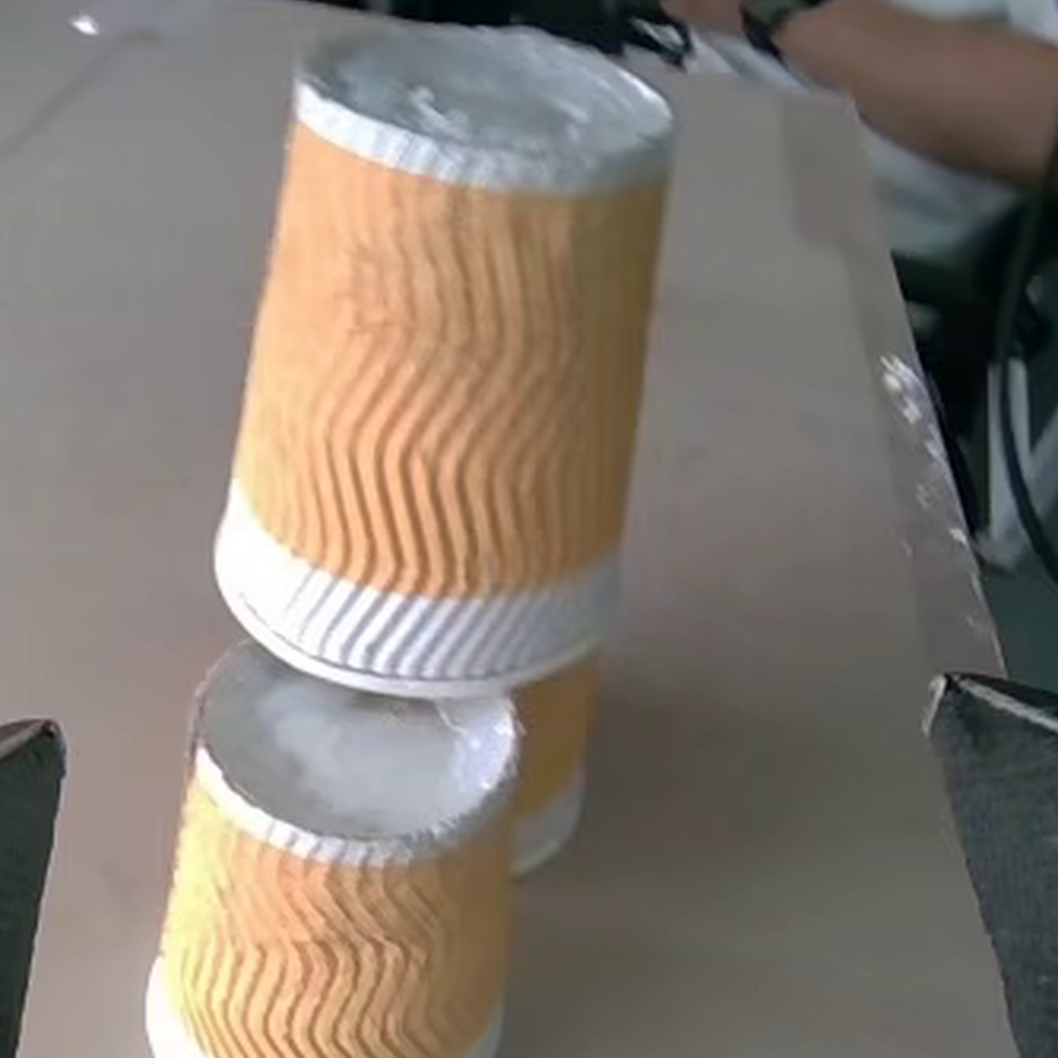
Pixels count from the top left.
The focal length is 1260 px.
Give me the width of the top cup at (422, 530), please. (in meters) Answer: 0.06 meters
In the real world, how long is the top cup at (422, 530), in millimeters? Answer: 99 millimeters
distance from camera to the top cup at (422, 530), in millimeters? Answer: 181 millimeters
